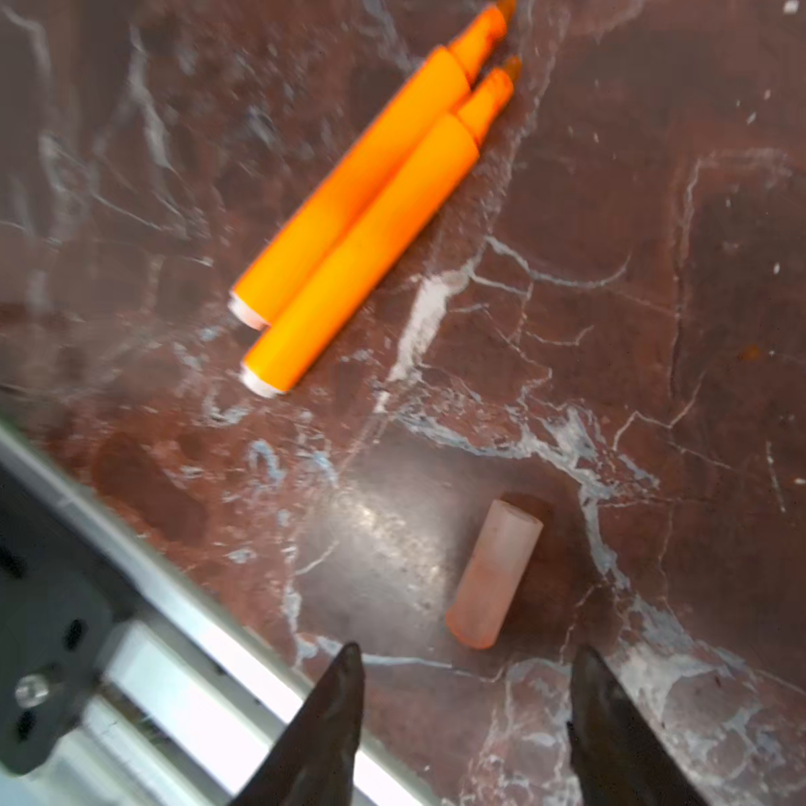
Which way, up or down in the image, would the orange pen at 359,261 have to slide to end up at the pale pinkish pen cap at 511,530?
Options: down | up
down
Looking at the picture, would you say the orange pen at 359,261 is left or right of the pale pinkish pen cap at 511,530?
Options: right | left
left
In the direction the gripper is pointing, would moving 3 cm take the fingertips beyond the orange pen at 359,261?
Options: No | Yes
No
